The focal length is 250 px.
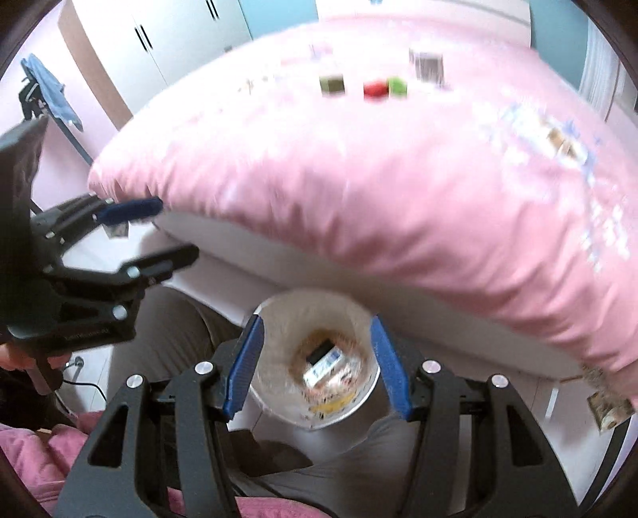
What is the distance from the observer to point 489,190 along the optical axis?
6.11 inches

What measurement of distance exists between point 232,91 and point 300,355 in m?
0.682

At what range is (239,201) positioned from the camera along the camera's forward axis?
0.244 m

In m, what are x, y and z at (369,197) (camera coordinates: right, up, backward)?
(0.042, 0.051, -0.188)

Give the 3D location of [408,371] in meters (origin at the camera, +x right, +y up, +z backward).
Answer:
(0.032, -0.039, -0.076)

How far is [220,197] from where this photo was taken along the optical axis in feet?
0.829

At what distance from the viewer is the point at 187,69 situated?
1413mm

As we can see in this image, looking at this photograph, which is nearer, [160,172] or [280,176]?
[280,176]

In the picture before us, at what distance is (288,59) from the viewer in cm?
47.3

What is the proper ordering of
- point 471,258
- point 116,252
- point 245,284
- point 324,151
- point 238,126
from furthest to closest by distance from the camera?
point 116,252
point 245,284
point 238,126
point 324,151
point 471,258

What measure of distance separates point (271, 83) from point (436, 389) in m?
0.537

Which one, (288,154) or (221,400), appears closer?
(221,400)

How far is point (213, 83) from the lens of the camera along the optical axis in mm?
522

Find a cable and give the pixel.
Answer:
(91, 384)

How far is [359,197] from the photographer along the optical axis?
191mm

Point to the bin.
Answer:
(278, 318)

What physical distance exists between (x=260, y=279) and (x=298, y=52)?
2.434 ft

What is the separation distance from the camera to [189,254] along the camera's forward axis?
144 millimetres

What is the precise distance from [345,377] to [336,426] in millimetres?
148
